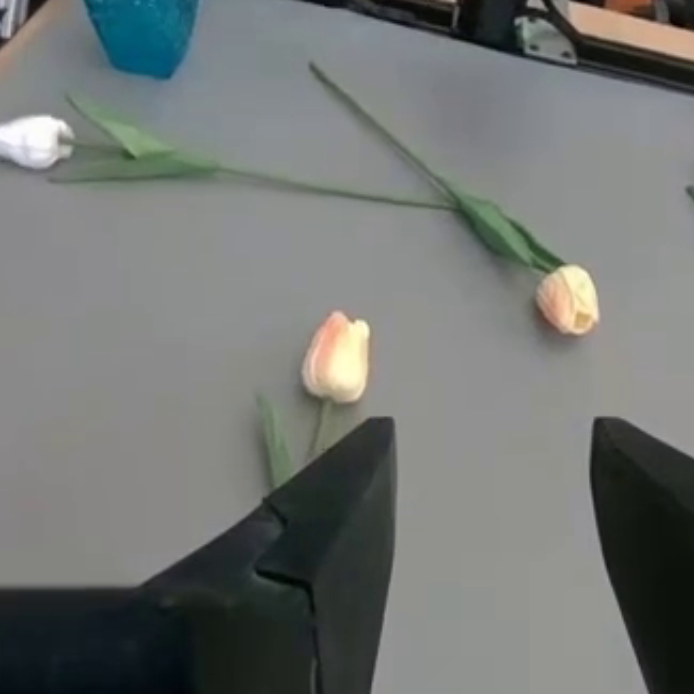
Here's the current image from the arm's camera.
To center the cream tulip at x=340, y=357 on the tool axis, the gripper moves 5.7 centimeters left and 8.2 centimeters down.
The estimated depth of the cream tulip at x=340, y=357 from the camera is 34.9 centimeters.
